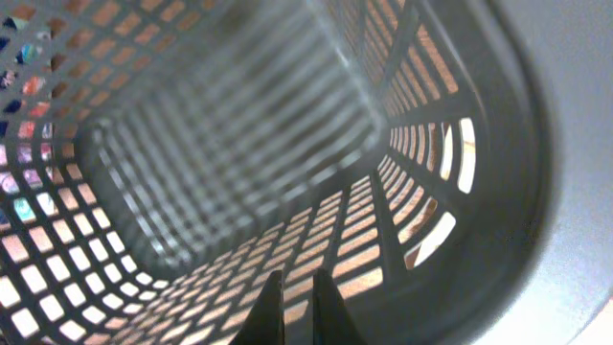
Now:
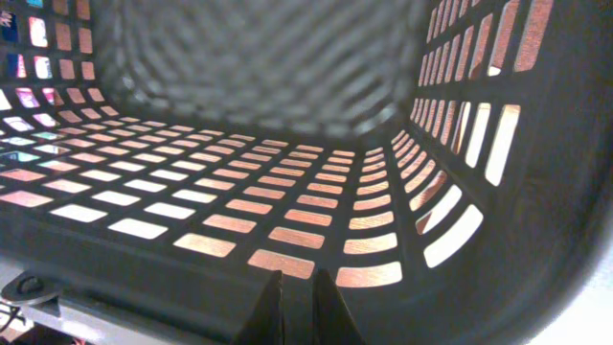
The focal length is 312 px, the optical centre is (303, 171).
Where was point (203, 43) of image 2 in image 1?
[194, 91]
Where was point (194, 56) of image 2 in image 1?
[186, 103]
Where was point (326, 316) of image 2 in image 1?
on the gripper
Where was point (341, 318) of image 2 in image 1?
on the gripper
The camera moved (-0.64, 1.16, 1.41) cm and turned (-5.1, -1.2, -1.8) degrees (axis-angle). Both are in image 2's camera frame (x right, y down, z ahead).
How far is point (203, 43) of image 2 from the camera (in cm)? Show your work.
In image 1: (194, 91)
Lens distortion: small
With the camera's turn undone = (194, 91) rotated by (5.1, 1.2, 1.8) degrees = (201, 58)
Shift in y = 58 − 43 = 15 px
Pixels from centre = 58 − 171 = -113 px
Depth = (focal length × move down − pixels from centre × move ahead) ÷ shift = (312 × 1.16 − (-113) × 1.41) ÷ 15 = (361.92 − (-159.33)) ÷ 15 = 521.25 ÷ 15 = 34.8 cm
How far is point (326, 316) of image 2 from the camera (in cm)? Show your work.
In image 1: it moves with the camera, so can't triangulate
Depth ≈ 6.7 cm
